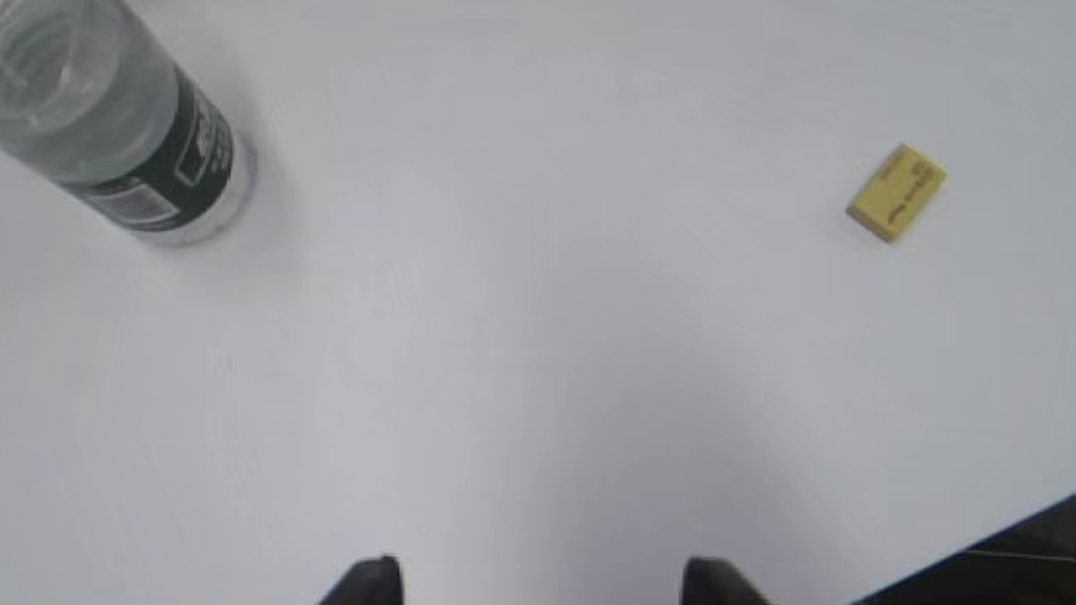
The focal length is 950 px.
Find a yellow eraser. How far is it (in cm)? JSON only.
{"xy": [906, 183], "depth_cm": 36.4}
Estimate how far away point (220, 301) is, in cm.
38.4
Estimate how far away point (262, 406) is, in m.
0.377
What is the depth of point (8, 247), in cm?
39.1
